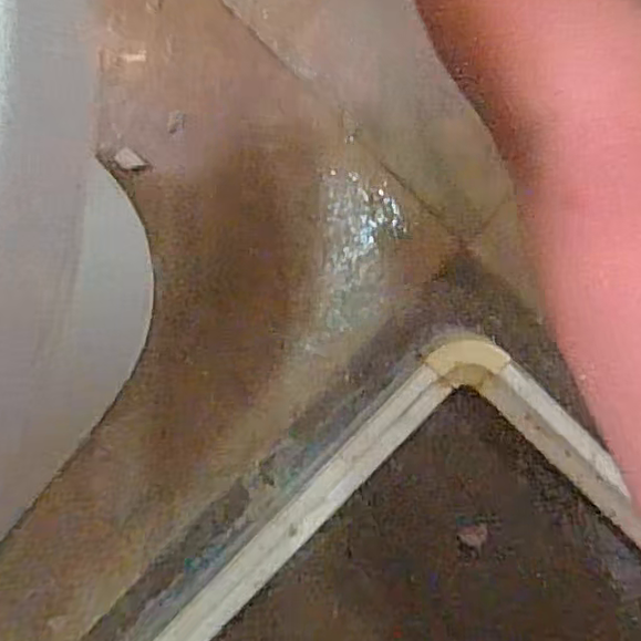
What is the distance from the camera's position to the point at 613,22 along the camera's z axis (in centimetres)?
15.7

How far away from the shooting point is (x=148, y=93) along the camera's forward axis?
503mm

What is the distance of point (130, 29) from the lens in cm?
49.7

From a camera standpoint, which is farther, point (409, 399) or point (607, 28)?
point (409, 399)

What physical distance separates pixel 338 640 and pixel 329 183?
35.2 cm

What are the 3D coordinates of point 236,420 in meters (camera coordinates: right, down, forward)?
(-0.061, 0.071, 0.532)

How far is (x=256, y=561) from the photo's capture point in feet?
1.643

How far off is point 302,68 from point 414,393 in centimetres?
26.3

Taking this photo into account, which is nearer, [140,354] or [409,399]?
[409,399]

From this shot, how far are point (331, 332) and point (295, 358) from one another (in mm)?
34

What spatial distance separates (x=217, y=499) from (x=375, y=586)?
0.139 meters

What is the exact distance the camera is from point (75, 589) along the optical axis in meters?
0.557

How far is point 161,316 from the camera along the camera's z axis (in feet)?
1.714

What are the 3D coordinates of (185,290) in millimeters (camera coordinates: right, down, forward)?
(-100, -27, 521)

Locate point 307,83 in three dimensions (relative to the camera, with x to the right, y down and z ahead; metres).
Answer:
(-0.010, -0.188, 0.502)

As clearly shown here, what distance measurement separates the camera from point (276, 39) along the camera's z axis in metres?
0.500

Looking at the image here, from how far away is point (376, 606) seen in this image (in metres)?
0.547

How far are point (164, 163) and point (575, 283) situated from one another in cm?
41.3

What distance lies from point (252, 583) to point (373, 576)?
9.8cm

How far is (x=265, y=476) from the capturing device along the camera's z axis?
1.740ft

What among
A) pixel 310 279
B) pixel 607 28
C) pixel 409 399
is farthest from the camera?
pixel 310 279

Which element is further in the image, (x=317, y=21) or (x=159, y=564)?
(x=159, y=564)

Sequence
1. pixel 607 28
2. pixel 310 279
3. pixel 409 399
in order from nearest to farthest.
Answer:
pixel 607 28
pixel 409 399
pixel 310 279
